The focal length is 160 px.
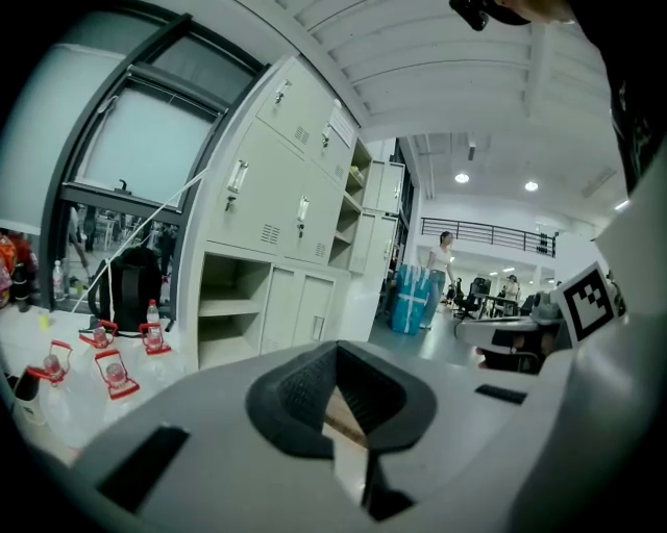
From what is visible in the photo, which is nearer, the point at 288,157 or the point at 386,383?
the point at 386,383

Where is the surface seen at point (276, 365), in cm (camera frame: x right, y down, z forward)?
(-3.0, 5.4, 7.1)

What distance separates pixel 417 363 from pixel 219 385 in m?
0.098

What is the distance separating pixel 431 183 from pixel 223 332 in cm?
756.2

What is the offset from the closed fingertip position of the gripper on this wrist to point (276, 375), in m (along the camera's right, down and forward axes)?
(-0.035, 0.000, -0.047)

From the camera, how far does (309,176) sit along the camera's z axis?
63.6 cm

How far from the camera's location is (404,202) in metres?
4.844

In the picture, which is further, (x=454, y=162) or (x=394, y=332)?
(x=454, y=162)

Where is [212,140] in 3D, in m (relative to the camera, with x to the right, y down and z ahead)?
(-0.811, -0.830, 0.722)

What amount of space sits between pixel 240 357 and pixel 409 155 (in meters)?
5.897

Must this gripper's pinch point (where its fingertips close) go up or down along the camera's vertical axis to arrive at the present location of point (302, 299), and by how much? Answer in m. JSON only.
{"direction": "down", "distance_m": 0.078}

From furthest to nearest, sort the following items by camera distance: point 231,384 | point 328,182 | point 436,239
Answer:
1. point 436,239
2. point 328,182
3. point 231,384

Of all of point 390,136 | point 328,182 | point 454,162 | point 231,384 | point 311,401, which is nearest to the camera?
point 231,384

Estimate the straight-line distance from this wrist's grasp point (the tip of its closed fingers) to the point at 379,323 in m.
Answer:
2.227

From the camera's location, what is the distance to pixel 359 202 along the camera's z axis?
1111mm

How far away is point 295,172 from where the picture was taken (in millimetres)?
576

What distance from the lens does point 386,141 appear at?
2.293 m

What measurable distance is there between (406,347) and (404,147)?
5139 millimetres

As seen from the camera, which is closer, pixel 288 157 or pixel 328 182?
pixel 288 157

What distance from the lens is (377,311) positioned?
7.206 ft

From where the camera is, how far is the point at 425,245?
5.924m

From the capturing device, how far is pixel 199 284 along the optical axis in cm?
37.6

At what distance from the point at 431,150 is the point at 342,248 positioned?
5.521 metres

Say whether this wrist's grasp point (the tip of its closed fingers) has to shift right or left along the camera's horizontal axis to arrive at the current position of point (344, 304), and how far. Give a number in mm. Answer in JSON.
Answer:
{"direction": "right", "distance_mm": 70}

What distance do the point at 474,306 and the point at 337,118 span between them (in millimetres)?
4738

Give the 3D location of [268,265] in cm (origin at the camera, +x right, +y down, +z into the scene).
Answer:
(-27.0, 1.0, 62.4)

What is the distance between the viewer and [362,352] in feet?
0.295
